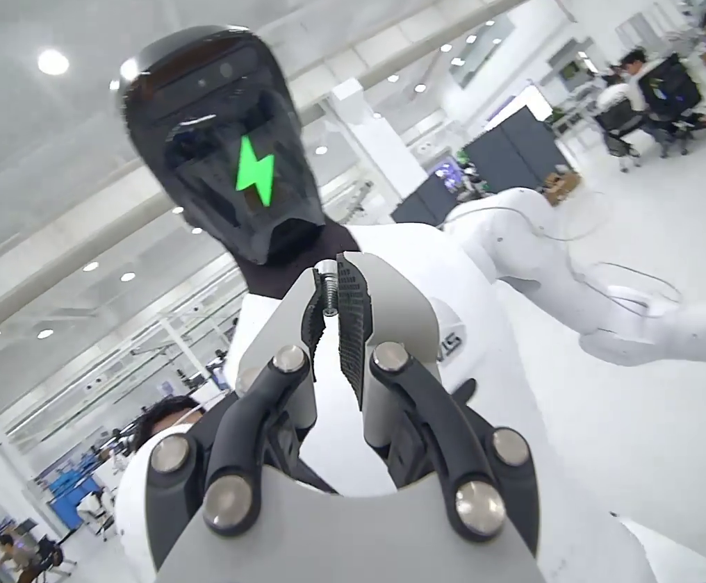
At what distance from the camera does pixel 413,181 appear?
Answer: Around 4.77 m.
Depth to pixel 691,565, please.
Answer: Around 0.59 m.
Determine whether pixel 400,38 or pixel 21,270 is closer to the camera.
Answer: Pixel 21,270.
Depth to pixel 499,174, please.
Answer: Around 3.67 m.
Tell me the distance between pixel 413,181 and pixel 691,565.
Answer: Around 4.71 m.
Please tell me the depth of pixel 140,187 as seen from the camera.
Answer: Around 4.29 m.
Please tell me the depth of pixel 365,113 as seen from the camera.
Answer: Around 4.82 m.
